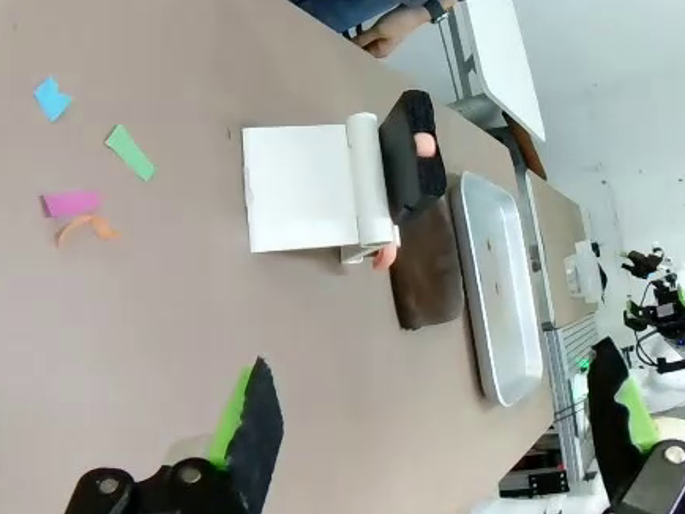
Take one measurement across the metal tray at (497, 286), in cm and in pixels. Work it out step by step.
Real size: about 36.4 cm
Edges: (480, 176), (516, 402)
Size in pixels = sqrt((516 - 480)^2 + (402 - 176)^2) = 229 px
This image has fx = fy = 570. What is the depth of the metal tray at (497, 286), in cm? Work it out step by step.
Distance = focal length * real size / size in pixels = 570 * 36.4 / 229 = 90.6 cm
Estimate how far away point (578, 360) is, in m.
2.203
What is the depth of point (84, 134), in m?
0.316
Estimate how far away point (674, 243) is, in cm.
332.2
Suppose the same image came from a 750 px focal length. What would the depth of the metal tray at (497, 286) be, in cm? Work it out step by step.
Distance = focal length * real size / size in pixels = 750 * 36.4 / 229 = 119.2 cm
